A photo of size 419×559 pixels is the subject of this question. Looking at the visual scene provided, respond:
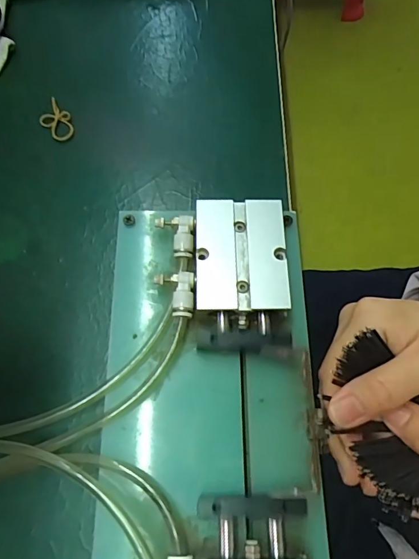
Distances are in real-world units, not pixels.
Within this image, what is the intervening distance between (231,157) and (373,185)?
4.230 ft

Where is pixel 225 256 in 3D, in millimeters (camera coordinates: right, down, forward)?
(10, -14, 256)

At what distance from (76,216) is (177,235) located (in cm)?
8.4

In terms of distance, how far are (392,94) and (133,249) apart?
4.587 feet

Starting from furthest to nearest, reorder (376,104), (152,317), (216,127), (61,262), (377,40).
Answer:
(377,40), (376,104), (216,127), (61,262), (152,317)

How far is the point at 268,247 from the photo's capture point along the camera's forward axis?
0.259 meters

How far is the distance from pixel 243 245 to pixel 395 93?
1.388 metres

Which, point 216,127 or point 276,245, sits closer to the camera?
point 276,245

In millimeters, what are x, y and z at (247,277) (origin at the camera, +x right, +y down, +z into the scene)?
(23, -1, 253)

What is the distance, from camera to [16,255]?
29.3cm

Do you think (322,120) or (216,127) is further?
(322,120)

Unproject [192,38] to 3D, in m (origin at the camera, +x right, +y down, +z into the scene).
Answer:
(-0.014, -0.203, 0.359)

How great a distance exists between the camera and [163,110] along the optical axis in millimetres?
334

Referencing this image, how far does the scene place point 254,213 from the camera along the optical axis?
0.876 ft

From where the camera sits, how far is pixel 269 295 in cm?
24.6

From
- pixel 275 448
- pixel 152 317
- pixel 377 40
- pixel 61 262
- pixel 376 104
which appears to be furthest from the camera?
pixel 377 40

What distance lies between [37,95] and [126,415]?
0.260 meters

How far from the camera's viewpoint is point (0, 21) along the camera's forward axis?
352 millimetres

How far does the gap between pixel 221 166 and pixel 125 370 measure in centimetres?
16.2

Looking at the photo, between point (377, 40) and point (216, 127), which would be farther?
point (377, 40)

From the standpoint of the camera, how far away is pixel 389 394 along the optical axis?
213 millimetres

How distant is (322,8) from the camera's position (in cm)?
136.1

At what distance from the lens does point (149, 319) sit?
26.1cm
